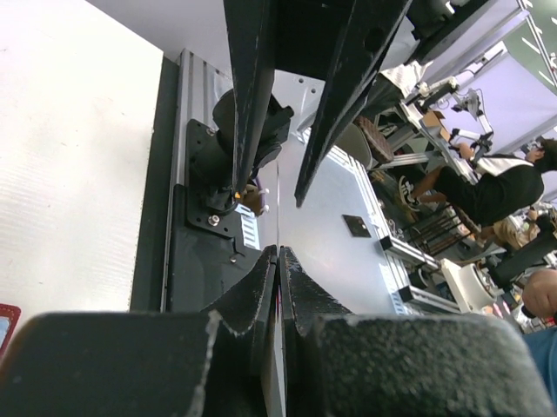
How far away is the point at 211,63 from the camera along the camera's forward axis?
66.9 cm

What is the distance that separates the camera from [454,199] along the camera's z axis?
294.5 centimetres

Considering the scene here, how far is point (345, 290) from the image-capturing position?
569 millimetres

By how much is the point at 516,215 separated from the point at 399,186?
105.7 cm

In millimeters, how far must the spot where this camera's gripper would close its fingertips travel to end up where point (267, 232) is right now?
359

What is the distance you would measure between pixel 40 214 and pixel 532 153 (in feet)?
11.083

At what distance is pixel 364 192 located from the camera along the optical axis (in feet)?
2.933

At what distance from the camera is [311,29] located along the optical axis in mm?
165

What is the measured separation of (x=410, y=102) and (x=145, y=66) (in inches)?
98.69

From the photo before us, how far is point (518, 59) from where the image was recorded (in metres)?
3.277

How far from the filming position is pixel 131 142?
16.35 inches

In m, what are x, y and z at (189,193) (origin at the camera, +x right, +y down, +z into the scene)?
(-0.113, -0.026, 0.424)

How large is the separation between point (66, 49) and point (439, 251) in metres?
3.310

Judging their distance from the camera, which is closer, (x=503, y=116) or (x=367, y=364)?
(x=367, y=364)

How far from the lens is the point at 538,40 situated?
3187 millimetres

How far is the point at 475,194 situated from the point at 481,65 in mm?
1229

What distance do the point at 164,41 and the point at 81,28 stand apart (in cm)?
17.4

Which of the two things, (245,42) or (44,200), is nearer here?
(245,42)

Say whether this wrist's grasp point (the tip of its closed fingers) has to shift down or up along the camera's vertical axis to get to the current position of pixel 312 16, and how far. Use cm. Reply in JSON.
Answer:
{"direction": "up", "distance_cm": 10.9}

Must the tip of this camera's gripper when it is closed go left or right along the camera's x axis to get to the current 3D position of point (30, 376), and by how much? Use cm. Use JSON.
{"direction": "left", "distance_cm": 2.0}

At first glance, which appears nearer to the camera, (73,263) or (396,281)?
(73,263)

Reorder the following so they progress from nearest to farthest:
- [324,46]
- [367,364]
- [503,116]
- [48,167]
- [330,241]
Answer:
1. [367,364]
2. [324,46]
3. [48,167]
4. [330,241]
5. [503,116]

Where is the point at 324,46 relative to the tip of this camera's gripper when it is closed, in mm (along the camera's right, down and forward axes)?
(24, -102, 22)

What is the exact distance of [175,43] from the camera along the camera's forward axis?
0.622 metres

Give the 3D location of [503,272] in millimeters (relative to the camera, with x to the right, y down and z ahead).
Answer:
(650, 170, 986)

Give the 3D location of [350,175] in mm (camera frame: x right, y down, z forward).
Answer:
(182, -102, 891)

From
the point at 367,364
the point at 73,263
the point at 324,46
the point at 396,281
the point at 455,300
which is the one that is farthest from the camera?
the point at 455,300
